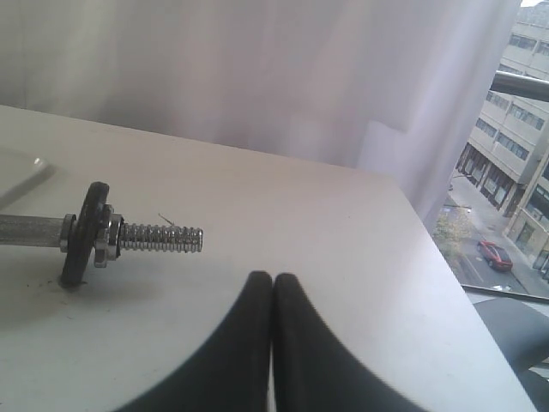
Input: Is the separation between the spot at pixel column 25, row 348 and the camera under 21 cm?
Output: no
Input: What is the depth value of the spot at pixel column 58, row 27?
Output: 70.4 cm
Input: Please compare the spot at pixel column 158, row 238 and the spot at pixel column 109, row 182 and say which is nearer to the camera.
Output: the spot at pixel column 158, row 238
Input: I need the actual distance from the spot at pixel column 25, row 348 to the spot at pixel column 109, row 182, not the on-screen one.
Output: 27.2 cm
